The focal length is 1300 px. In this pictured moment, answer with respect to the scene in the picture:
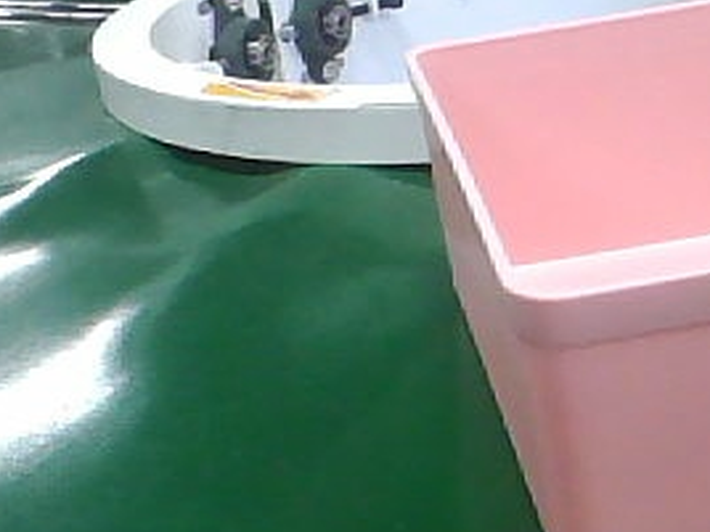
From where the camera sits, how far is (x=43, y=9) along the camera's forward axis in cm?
120.8

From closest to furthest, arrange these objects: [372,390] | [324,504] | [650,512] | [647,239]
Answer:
[650,512], [324,504], [372,390], [647,239]

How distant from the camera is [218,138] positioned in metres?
0.726

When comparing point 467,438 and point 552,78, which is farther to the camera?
point 552,78

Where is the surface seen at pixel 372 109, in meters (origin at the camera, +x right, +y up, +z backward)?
(0.009, 0.080, -0.673)

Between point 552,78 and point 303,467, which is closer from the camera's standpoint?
point 303,467

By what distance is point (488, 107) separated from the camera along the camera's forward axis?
20.74 inches

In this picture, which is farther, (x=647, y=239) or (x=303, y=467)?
(x=647, y=239)

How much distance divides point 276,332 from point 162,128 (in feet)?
0.871

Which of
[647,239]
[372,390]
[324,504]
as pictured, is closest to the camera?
[324,504]

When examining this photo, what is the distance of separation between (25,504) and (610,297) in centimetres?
22.8

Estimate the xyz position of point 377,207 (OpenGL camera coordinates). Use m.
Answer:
(0.011, 0.028, -0.640)

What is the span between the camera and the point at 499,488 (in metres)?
0.409

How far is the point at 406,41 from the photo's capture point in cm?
118.5

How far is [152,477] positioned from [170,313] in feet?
0.423

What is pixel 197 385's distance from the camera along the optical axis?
0.500m

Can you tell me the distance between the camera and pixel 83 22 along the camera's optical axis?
44.78 inches

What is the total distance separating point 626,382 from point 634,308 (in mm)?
21

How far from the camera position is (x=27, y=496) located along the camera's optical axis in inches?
17.48

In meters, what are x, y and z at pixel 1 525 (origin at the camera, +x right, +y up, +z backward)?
(-0.116, -0.085, -0.429)

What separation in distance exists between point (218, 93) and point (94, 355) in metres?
0.235

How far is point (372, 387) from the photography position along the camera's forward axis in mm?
478
